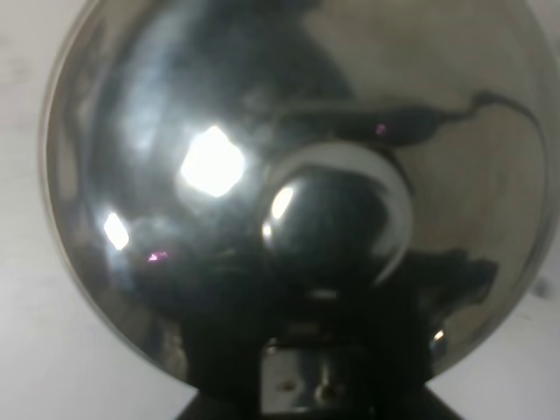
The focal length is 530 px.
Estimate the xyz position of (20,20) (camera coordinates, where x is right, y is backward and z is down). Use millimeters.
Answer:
(-105, -216, -77)

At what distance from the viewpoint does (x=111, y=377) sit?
9.13 inches

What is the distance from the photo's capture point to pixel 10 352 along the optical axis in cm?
22.7

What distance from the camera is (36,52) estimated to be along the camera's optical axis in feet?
0.714

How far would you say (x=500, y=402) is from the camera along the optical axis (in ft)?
0.817

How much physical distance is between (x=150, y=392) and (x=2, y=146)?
120 millimetres

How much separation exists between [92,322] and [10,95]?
0.099m

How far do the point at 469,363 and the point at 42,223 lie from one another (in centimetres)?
19.7

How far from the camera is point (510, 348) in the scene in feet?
0.810

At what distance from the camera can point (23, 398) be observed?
0.754ft

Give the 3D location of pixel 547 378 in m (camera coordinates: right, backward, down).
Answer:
(0.123, -0.250, 0.078)

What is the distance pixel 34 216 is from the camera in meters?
0.223

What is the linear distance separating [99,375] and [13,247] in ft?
0.214

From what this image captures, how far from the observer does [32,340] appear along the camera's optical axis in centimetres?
22.8

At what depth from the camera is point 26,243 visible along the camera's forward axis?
0.733 ft

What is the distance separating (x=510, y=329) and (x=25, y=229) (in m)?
0.217

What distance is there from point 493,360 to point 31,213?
213mm

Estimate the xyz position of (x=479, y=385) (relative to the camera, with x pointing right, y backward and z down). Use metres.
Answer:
(0.091, -0.247, 0.080)
